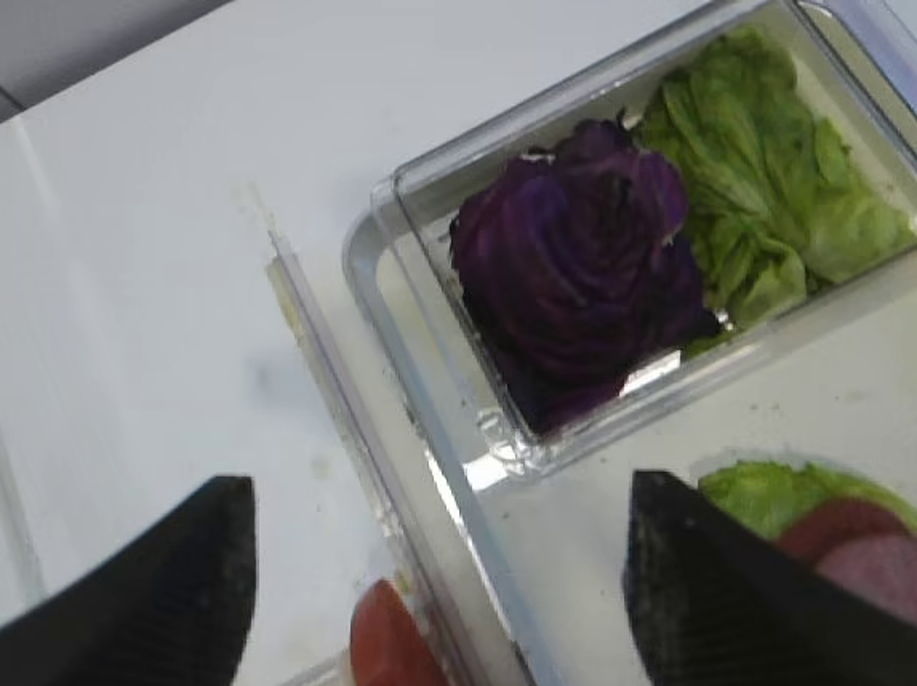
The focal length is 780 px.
- If the robot visits the meat patty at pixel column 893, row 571 first and then the purple cabbage, which way does it travel between them, left or right?
- Left.
- Asked to hand over the left-hand one of the two as seen in the picture, which would you give, the purple cabbage or the meat patty?
- The purple cabbage.
